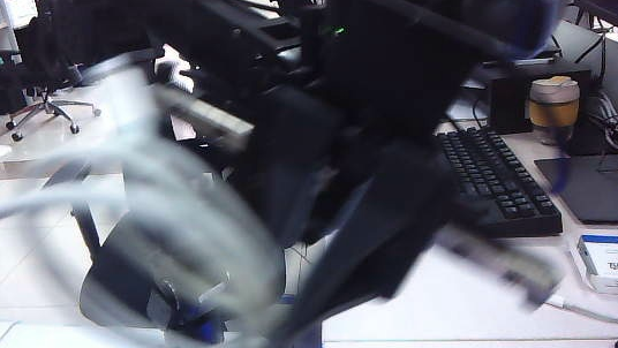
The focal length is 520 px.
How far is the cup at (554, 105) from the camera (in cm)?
103.2
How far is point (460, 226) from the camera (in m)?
0.18
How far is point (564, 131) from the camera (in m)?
1.04
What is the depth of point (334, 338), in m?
0.60
